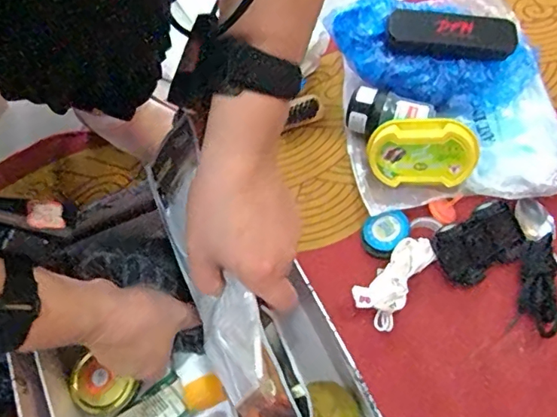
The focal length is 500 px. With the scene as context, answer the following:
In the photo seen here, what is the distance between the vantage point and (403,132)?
0.528 meters

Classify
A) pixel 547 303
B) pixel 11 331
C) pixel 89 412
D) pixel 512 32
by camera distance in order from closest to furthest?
pixel 11 331
pixel 89 412
pixel 547 303
pixel 512 32

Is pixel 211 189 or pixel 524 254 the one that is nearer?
pixel 211 189

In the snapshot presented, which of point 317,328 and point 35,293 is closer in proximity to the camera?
point 35,293

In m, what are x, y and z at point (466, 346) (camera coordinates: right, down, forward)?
(0.185, 0.136, 0.504)

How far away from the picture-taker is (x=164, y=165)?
447 millimetres

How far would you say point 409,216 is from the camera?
1.816 feet

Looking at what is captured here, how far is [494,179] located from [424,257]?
5.44 inches

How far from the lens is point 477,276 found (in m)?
0.523

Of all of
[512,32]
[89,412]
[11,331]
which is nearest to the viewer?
[11,331]

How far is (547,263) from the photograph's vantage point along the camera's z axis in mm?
524

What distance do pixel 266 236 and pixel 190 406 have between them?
8.71 inches

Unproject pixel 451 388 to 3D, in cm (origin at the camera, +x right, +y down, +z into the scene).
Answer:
(16.7, 17.2, 49.2)

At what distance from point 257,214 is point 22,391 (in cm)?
25.3

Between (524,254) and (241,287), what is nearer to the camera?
(241,287)

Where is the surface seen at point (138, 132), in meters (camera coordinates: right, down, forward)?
(-0.158, -0.087, 0.556)

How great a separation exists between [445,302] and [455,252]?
0.053m

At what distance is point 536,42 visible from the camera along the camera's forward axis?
2.217 feet

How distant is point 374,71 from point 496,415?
1.265 ft

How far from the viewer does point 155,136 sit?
1.846 ft

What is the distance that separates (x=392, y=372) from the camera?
1.653ft

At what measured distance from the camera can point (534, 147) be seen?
566mm

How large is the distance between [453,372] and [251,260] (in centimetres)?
27.7
